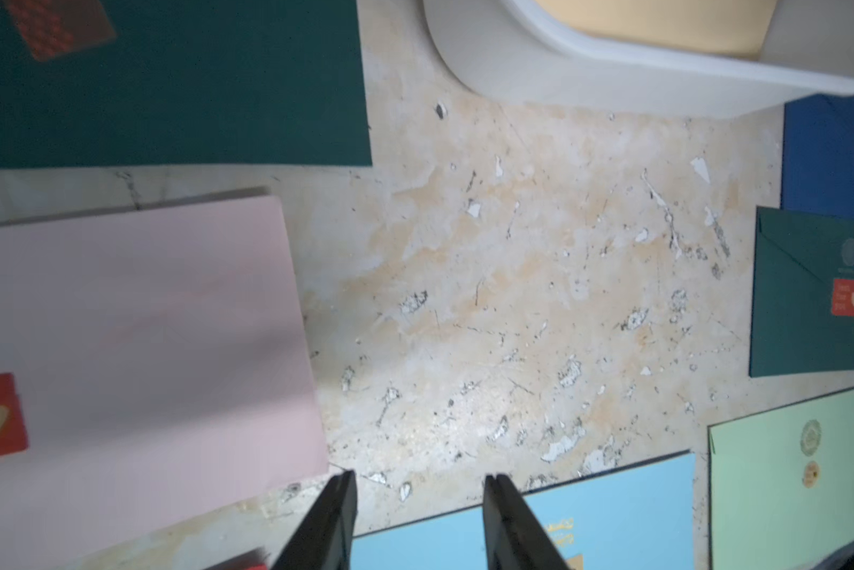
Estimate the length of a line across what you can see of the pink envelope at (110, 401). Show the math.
True span ≈ 11.6 cm
Edge pixels: (86, 214), (129, 540)
Apparent span = √((129 − 86)² + (540 − 214)²) = 329 px
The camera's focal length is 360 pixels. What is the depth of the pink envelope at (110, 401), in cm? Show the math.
Depth = focal length × true span ÷ apparent span = 360 × 11.6 ÷ 329 = 12.7 cm
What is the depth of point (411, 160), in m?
0.17
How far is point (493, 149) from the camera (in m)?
0.18
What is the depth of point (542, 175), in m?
0.19
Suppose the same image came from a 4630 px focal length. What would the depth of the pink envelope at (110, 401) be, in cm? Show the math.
Depth = focal length × true span ÷ apparent span = 4630 × 11.6 ÷ 329 = 163.2 cm
